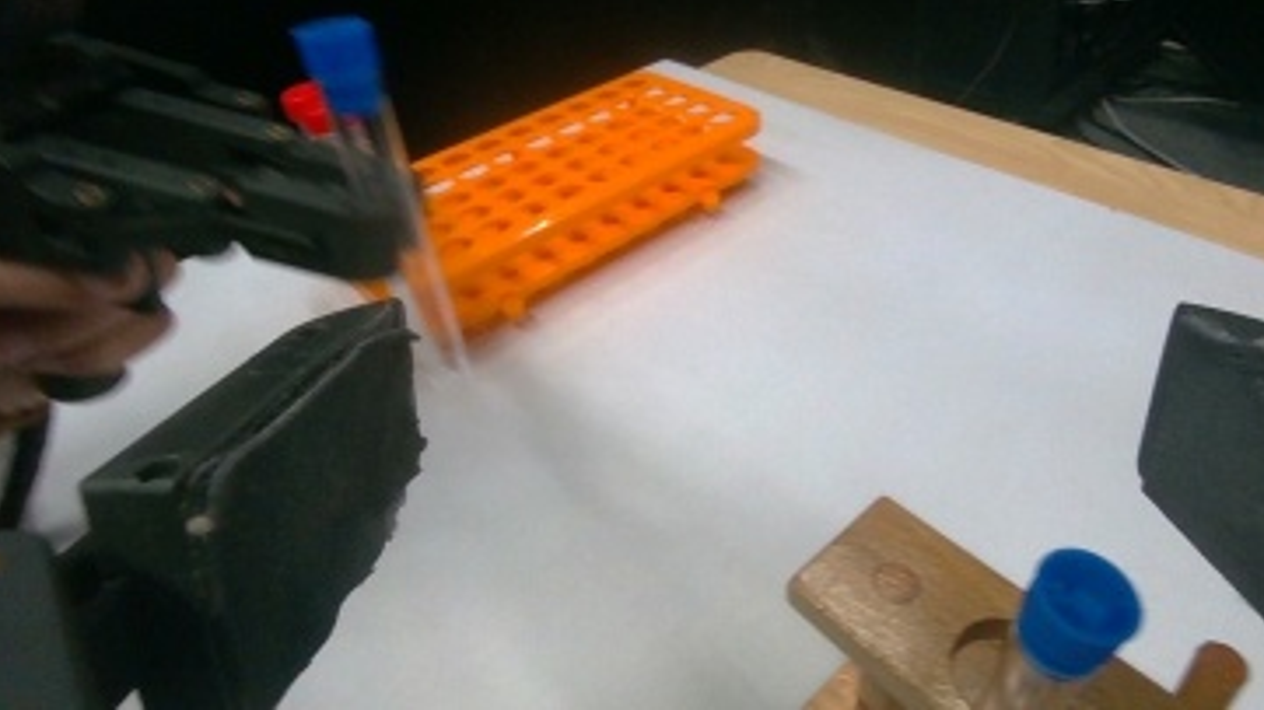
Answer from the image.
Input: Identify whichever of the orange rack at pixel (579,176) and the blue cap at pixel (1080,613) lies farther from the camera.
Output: orange rack
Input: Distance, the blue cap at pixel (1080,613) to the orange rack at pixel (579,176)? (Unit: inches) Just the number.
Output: 13.5
